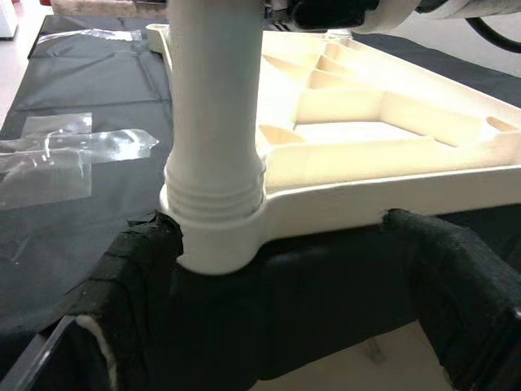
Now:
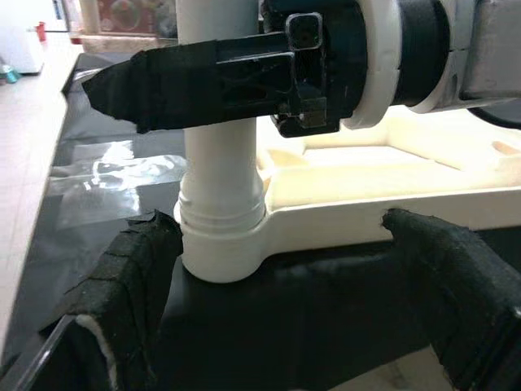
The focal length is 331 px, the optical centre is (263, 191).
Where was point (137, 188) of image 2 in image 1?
[93, 166]
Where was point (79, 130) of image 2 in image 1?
[34, 100]
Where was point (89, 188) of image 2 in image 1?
[36, 165]
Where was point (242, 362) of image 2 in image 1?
[197, 357]
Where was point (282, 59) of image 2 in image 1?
moved
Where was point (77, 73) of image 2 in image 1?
[41, 37]
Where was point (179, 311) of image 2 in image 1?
hidden
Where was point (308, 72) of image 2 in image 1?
moved
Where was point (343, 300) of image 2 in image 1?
[309, 291]
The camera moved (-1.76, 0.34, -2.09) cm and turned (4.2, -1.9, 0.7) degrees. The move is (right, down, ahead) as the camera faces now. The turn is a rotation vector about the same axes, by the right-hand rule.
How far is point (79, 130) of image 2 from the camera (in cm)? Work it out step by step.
In image 1: (34, 100)
Lens distortion: small
With the camera's turn undone = (34, 100) rotated by (-4.2, 1.9, -0.7) degrees = (53, 130)
Disparity in x = 53 - 79 = -26 px
Pixels from centre = 53 - 263 = -210 px
Depth = (focal length * move right - pixels from centre * move ahead) / disparity = (331 * (-1.76) - (-210) * (-2.09)) / (-26) = (-582.56 - 438.9) / (-26) = -1021.46 / (-26) = 39.3 cm
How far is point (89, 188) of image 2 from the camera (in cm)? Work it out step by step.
In image 1: (36, 165)
Lens distortion: small
With the camera's turn undone = (36, 165) rotated by (-4.2, 1.9, -0.7) degrees = (52, 192)
Disparity in x = 52 - 89 = -37 px
Pixels from centre = 52 - 263 = -211 px
Depth = (focal length * move right - pixels from centre * move ahead) / disparity = (331 * (-1.76) - (-211) * (-2.09)) / (-37) = (-582.56 - 440.99) / (-37) = -1023.55 / (-37) = 27.7 cm
